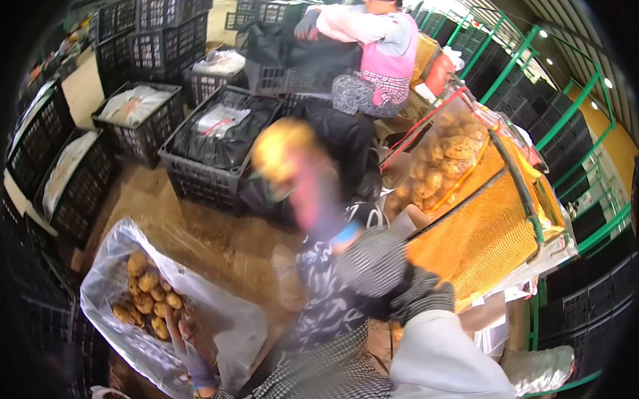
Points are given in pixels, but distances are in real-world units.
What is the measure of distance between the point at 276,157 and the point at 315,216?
0.10 metres

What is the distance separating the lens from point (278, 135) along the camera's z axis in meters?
0.26

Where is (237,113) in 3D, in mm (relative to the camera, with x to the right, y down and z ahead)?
(-349, -361, 797)

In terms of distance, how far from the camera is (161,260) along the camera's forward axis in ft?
1.41

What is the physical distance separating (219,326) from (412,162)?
2.986 feet

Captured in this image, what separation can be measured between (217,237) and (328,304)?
0.58 meters

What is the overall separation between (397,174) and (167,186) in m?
1.01

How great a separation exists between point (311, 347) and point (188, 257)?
24.40 inches

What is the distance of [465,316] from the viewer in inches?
28.08

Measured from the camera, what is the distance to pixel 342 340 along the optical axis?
1.217 feet

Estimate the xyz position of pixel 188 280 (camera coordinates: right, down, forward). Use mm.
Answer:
(-325, 199, 425)

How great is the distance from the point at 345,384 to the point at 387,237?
1.036ft

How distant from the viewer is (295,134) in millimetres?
266

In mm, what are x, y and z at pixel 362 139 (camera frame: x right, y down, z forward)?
(189, -267, 911)

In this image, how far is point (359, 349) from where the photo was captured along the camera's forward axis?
0.38 m

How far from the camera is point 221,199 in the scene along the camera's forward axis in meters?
0.77

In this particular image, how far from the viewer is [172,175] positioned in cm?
70.1

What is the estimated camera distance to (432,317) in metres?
0.22
